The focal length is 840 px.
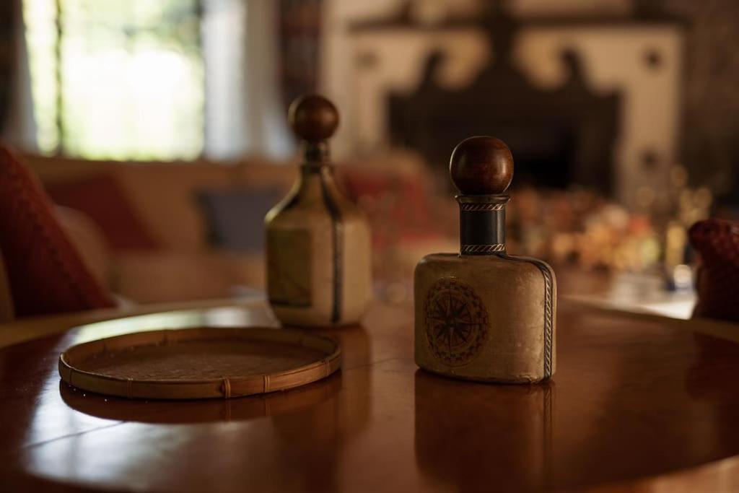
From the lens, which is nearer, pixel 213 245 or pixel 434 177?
pixel 213 245

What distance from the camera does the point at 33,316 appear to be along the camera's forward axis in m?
1.16

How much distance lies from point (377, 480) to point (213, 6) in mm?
5800

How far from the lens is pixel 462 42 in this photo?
258 inches

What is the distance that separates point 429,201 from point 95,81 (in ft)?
7.98

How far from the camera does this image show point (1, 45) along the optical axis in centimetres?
497

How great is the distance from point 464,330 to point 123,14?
215 inches

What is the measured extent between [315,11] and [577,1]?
2.11m

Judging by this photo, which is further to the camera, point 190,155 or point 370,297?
point 190,155

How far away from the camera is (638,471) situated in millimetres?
492

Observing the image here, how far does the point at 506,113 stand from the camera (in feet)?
21.5

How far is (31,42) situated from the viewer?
17.1ft

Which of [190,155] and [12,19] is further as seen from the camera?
[190,155]

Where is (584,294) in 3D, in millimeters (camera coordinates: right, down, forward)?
(787, 174, 3066)

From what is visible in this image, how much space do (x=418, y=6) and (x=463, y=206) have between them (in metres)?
6.11

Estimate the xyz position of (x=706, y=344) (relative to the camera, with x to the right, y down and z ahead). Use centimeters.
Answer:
(36, 11, 91)

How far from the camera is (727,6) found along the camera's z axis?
629cm

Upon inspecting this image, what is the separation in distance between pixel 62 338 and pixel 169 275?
7.64 ft

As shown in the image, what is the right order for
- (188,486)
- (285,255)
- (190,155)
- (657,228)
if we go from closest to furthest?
(188,486) → (285,255) → (657,228) → (190,155)

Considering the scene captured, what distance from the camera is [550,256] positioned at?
12.6ft

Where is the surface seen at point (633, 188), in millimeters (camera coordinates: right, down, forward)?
(2035, -451, 6477)

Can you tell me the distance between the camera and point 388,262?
3.16 m

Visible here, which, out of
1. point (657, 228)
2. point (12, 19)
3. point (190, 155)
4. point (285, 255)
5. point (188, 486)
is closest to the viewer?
point (188, 486)
